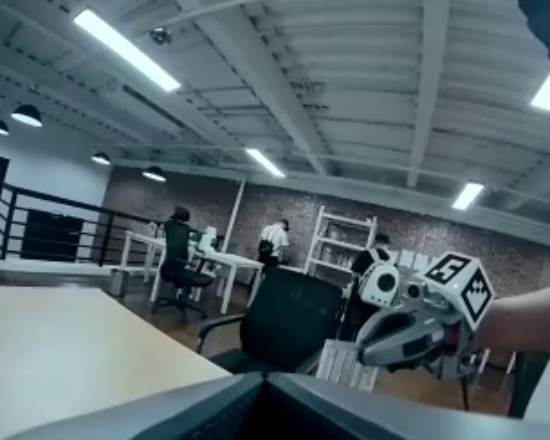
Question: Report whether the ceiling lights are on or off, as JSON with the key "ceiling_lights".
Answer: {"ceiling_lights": "on"}

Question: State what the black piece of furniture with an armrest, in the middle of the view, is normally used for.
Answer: It is an office chair, normally used for sitting at a desk or table.

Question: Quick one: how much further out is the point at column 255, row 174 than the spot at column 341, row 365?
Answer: 4.86 meters.

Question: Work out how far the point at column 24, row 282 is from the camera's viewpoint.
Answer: 2.19 meters.

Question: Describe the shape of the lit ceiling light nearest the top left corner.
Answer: It is a long, narrow rectangle.

